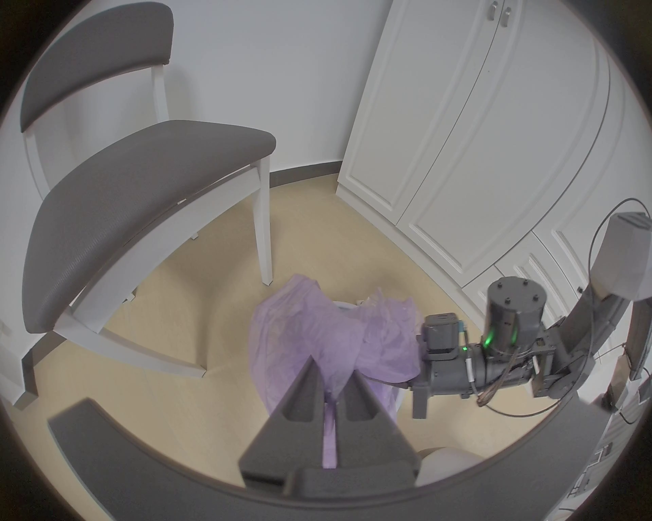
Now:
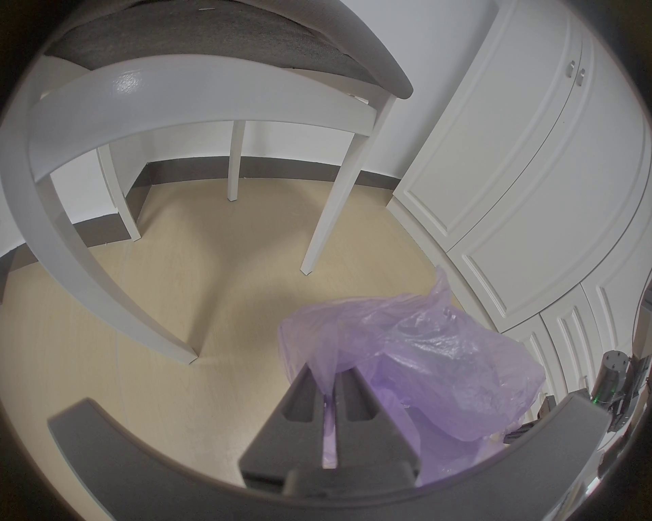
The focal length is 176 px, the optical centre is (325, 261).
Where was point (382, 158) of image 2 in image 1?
[324, 147]
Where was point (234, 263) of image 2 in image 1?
[211, 293]
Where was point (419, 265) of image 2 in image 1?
[373, 242]
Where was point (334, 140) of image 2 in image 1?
hidden
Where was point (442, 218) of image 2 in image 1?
[384, 195]
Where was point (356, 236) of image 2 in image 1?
[307, 235]
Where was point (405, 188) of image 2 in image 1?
[346, 174]
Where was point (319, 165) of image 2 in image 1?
hidden
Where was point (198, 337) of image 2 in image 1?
[202, 357]
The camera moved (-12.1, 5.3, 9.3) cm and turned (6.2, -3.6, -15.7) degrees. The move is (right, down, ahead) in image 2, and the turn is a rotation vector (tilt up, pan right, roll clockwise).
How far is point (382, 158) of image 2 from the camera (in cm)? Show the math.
Same point in image 1: (324, 147)
Lens distortion: too large to triangulate
Depth by eye: about 87.6 cm
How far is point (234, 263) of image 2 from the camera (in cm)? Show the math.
Same point in image 1: (211, 293)
Lens distortion: too large to triangulate
Depth by eye: about 40.9 cm
